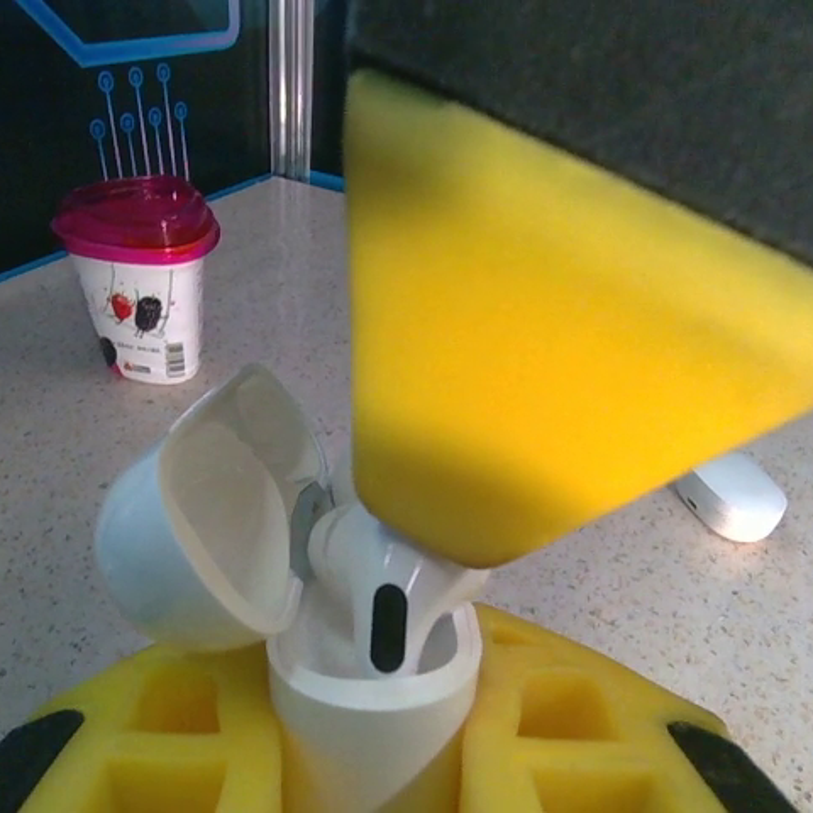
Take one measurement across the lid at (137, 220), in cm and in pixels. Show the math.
Real size ≈ 9.2 cm
Edges: (53, 220), (215, 220)
Apparent size = 215 - 53 = 162 px
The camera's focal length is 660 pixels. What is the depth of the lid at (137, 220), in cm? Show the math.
Depth = focal length * real size / apparent size = 660 * 9.2 / 162 = 37.5 cm
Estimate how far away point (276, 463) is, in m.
0.08
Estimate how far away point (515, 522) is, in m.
0.05
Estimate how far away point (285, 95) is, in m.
0.80
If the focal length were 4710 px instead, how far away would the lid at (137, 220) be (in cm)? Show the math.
Depth = focal length * real size / apparent size = 4710 * 9.2 / 162 = 267.5 cm
